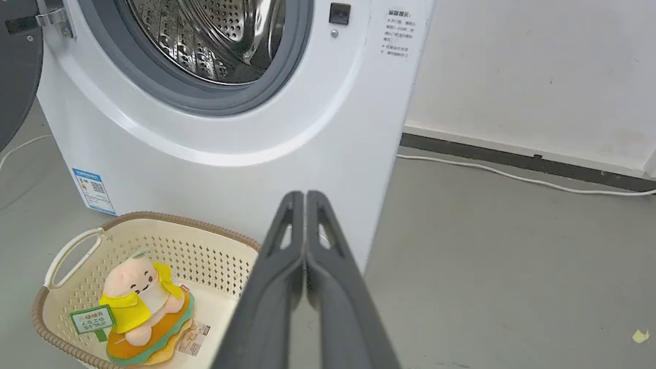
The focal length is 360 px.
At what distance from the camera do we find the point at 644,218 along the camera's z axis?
0.923 m

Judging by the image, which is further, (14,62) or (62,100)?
(62,100)

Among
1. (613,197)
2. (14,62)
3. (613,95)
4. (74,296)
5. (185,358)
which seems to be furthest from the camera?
(613,197)

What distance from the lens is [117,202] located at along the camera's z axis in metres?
0.693

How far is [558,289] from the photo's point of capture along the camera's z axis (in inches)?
29.18

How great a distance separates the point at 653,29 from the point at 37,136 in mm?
1571

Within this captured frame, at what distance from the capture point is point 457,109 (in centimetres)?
98.3

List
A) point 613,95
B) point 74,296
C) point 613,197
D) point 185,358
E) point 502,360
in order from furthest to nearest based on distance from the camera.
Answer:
point 613,197
point 613,95
point 502,360
point 185,358
point 74,296

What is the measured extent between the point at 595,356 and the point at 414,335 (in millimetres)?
307

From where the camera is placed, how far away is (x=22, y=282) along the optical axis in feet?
2.044

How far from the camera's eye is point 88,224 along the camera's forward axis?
0.744m

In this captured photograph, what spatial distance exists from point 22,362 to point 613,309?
104.0cm

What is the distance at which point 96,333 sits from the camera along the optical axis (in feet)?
1.532

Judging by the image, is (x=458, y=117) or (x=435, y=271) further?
(x=458, y=117)

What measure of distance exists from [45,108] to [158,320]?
419 millimetres

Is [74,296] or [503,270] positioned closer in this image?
[74,296]

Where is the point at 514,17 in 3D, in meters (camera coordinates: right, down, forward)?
(0.413, -0.371, 0.823)

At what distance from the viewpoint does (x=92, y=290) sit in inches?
20.98

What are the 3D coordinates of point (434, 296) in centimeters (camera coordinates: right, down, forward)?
(19.9, 21.2, 70.5)

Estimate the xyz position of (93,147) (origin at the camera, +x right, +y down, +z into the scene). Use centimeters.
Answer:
(-42.1, -6.7, 61.1)

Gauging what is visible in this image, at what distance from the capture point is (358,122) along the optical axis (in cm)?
45.7

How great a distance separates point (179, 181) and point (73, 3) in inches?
11.96

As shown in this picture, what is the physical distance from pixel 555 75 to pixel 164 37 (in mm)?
867
